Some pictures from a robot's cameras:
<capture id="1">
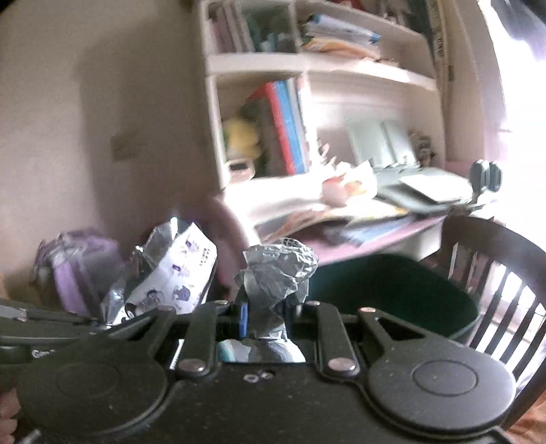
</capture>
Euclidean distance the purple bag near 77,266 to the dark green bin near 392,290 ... 78.6 centimetres
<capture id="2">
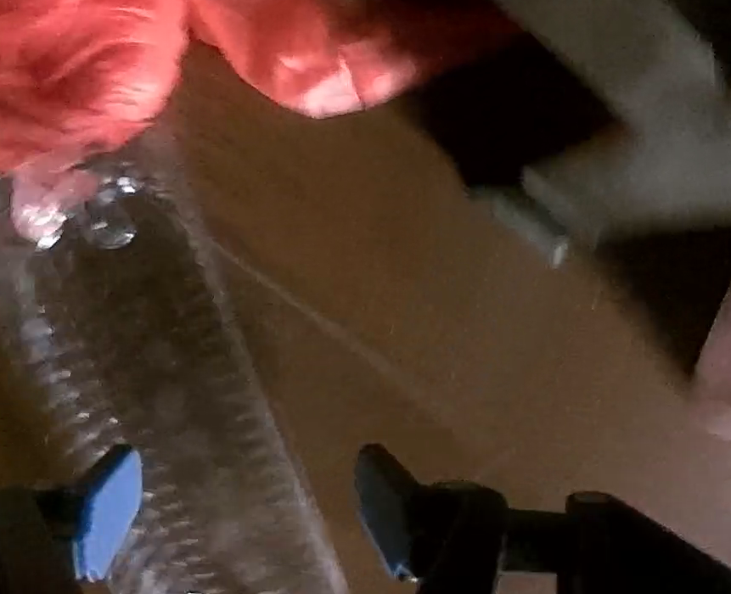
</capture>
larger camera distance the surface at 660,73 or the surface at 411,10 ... the surface at 411,10
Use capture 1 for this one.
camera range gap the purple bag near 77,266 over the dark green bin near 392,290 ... 18.1 centimetres
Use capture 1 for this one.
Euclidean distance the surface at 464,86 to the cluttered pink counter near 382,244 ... 111.3 centimetres
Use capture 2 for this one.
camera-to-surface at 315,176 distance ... 17.9 centimetres
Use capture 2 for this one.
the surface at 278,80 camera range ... 16.8 centimetres
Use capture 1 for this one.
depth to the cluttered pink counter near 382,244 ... 44.5 centimetres
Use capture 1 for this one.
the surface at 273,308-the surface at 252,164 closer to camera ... the surface at 273,308
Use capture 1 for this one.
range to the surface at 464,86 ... 80.7 centimetres
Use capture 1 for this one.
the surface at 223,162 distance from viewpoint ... 67.3 centimetres
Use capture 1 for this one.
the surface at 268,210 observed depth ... 64.9 centimetres
